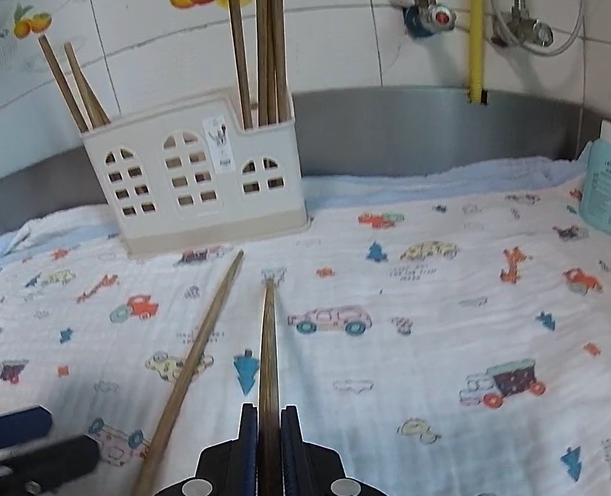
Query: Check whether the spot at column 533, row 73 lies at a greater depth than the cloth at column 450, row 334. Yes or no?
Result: yes
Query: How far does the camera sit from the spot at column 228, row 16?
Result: I'd estimate 38.9 cm.
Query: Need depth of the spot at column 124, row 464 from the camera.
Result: Somewhere near 16.5 cm.
